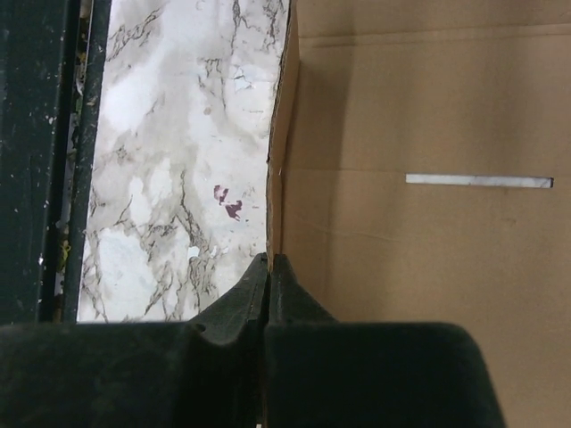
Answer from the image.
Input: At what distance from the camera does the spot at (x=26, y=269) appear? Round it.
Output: about 22 centimeters
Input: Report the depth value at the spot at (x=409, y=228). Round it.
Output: about 16 centimeters
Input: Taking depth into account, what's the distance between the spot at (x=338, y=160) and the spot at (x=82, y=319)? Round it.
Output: about 18 centimeters
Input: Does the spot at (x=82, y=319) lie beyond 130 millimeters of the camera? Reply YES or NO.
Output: YES
